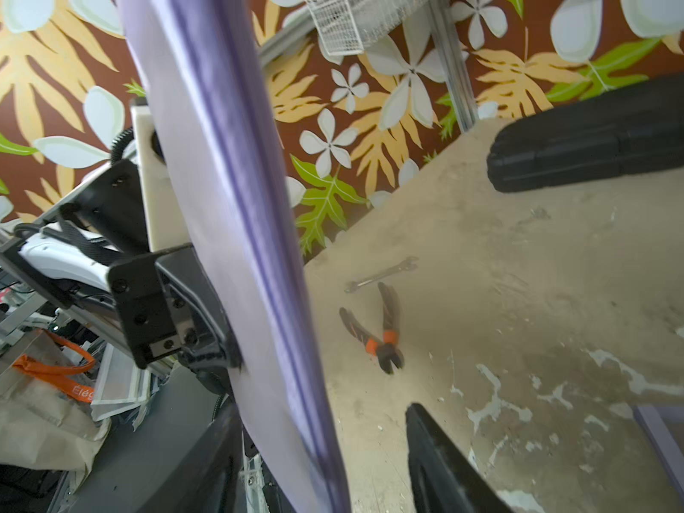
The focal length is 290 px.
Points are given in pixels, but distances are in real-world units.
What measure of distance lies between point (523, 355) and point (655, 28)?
0.49 meters

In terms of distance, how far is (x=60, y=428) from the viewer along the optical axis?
0.56 meters

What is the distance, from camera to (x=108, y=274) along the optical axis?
14.3 cm

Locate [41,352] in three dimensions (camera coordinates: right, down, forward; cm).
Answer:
(-69.6, 20.8, 61.4)

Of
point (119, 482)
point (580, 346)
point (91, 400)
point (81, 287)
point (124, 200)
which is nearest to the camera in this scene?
point (124, 200)

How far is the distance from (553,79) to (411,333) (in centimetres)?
55.6

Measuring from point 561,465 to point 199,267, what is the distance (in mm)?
334

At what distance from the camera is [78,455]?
0.58 meters

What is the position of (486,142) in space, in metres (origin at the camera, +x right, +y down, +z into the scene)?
(0.329, -0.244, 0.687)

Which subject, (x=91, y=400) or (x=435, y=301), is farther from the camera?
(x=91, y=400)

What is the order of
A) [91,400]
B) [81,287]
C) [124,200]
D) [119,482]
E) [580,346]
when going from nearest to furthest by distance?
1. [124,200]
2. [580,346]
3. [81,287]
4. [119,482]
5. [91,400]

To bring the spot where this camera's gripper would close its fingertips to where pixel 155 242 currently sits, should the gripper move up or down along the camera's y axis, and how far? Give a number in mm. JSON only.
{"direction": "up", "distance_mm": 58}

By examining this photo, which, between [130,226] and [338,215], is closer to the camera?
[130,226]

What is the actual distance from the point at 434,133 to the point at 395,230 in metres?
0.35

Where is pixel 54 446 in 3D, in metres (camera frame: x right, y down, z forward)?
(-0.597, 0.367, 0.554)

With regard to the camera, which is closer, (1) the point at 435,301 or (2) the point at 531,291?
(2) the point at 531,291

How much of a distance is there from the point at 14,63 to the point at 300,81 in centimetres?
49.3

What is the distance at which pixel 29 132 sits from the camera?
0.47 metres

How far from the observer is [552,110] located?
516 millimetres

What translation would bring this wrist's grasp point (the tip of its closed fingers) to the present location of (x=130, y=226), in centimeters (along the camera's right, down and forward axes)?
(-15.7, -7.2, 11.5)

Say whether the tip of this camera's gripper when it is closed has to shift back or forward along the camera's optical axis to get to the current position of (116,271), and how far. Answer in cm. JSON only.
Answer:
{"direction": "forward", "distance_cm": 5.0}

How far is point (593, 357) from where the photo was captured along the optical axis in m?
0.31

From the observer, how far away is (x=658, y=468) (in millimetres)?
239

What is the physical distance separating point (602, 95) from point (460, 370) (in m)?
0.46

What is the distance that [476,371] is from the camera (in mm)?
353

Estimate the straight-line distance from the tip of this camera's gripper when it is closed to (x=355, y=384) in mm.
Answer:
351

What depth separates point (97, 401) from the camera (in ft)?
1.91
